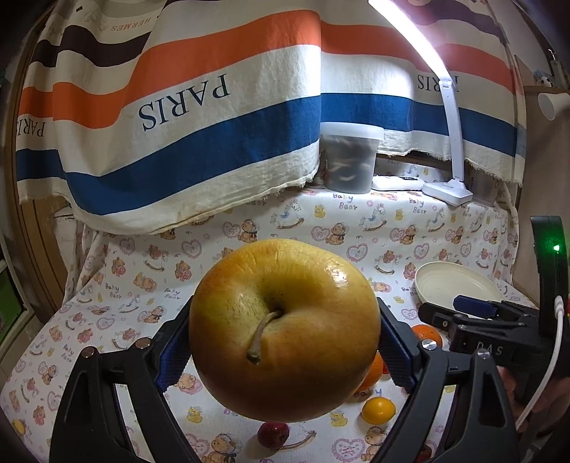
<question>I need to know: is the striped cloth printed PARIS near column 185, row 104 over 10 centimetres from the camera?</question>
<answer>Yes</answer>
<question>I need to know: is the lidded plastic tub near column 351, row 156 over 10 centimetres from the camera?</question>
<answer>Yes</answer>
<question>I need to know: is the large yellow apple near column 285, row 310 over 4 centimetres from the camera?</question>
<answer>Yes</answer>
<question>I need to know: is the spot at pixel column 388, row 324 over 10 centimetres from the camera?</question>
<answer>No</answer>
<question>I need to know: is the spot at pixel column 211, row 126 over 53 centimetres from the camera?</question>
<answer>No</answer>
<question>I need to know: is the white desk lamp near column 449, row 185 over 18 centimetres from the camera?</question>
<answer>Yes</answer>
<question>Estimate depth: the spot at pixel column 196, row 202. Roughly is fine. Spell it out.</question>
<answer>Twenty-six centimetres</answer>
<question>Find the real distance, not the image one, between the striped cloth printed PARIS near column 185, row 104 and the spot at pixel column 464, row 158. Roughly is fine. Spell it out.</question>
<answer>Fifty centimetres</answer>
